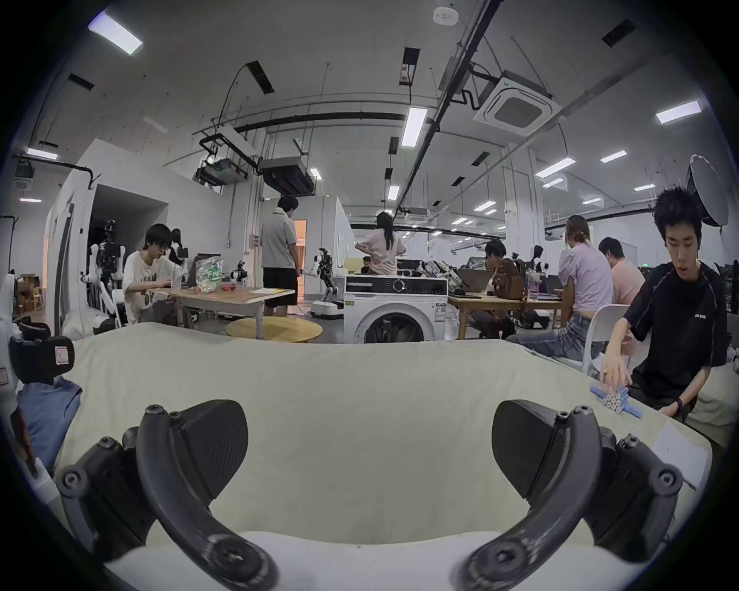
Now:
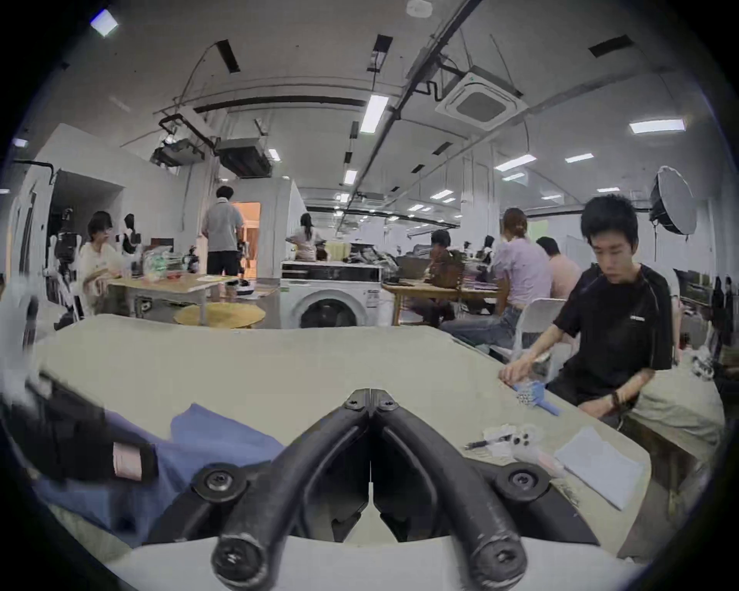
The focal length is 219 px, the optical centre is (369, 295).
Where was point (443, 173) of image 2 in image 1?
[484, 184]
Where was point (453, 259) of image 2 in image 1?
[517, 269]
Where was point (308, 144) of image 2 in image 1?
[349, 162]
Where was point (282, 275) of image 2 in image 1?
[345, 288]
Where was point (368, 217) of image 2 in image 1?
[411, 233]
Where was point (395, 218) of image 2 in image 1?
[438, 233]
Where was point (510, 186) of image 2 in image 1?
[551, 193]
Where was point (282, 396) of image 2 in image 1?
[380, 419]
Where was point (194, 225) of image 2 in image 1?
[241, 241]
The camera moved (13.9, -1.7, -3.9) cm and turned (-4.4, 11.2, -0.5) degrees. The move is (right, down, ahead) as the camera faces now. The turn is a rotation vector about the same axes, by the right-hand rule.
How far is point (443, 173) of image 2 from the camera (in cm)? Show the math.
Same point in image 1: (484, 184)
Lens distortion: too large to triangulate
Estimated depth ≈ 677.2 cm
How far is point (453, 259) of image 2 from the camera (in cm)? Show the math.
Same point in image 1: (517, 269)
Lens distortion: too large to triangulate
Estimated depth ≈ 133.1 cm
